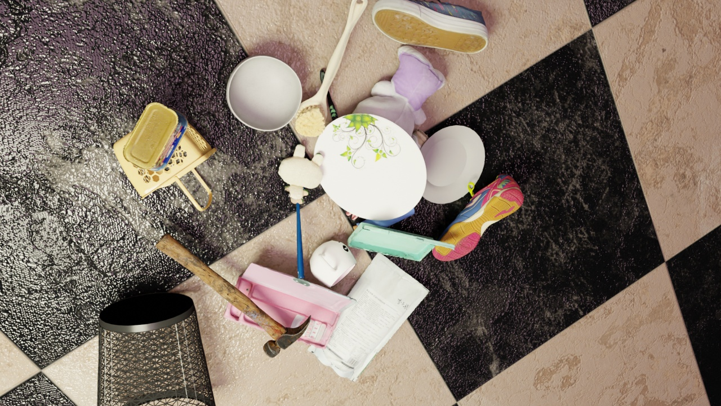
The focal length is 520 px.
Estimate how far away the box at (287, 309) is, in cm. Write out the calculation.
Edges: (235, 286), (337, 320)
True size ~ 22.1 cm
Apparent size = sqrt((337 - 235)**2 + (320 - 286)**2) = 108 px
Distance = focal length * true size / apparent size = 520 * 22.1 / 108 = 106.4 cm
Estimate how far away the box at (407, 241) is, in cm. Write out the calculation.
Edges: (355, 228), (452, 249)
True size ~ 20.5 cm
Apparent size = sqrt((452 - 355)**2 + (249 - 228)**2) = 99 px
Distance = focal length * true size / apparent size = 520 * 20.5 / 99 = 107.7 cm
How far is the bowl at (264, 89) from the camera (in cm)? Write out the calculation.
Edges: (226, 93), (302, 93)
True size ~ 13.9 cm
Apparent size = 302 - 226 = 76 px
Distance = focal length * true size / apparent size = 520 * 13.9 / 76 = 95.1 cm
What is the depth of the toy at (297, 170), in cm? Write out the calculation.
Edges: (322, 156), (289, 196)
True size ~ 10.1 cm
Apparent size = sqrt((322 - 289)**2 + (196 - 156)**2) = 52 px
Distance = focal length * true size / apparent size = 520 * 10.1 / 52 = 101.0 cm
